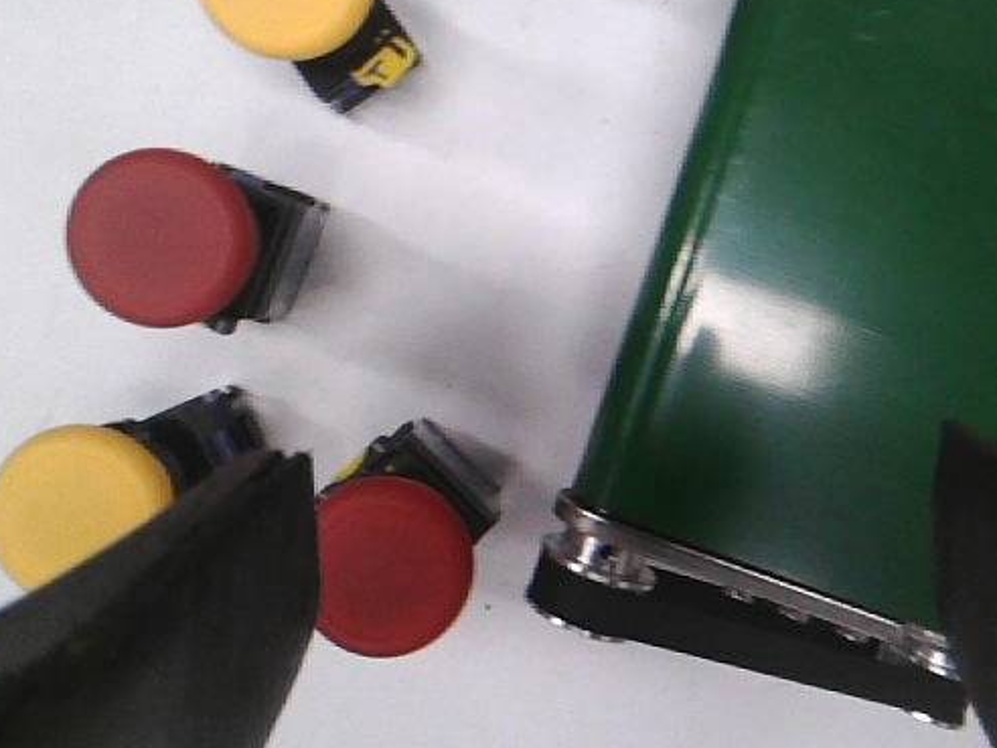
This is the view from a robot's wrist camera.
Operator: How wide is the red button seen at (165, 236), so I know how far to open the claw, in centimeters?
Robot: 3.8
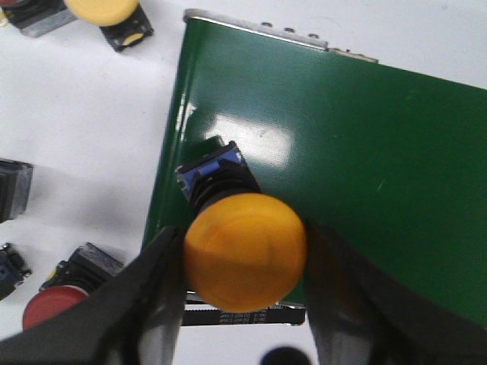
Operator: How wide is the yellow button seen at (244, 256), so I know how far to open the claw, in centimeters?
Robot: 3.8
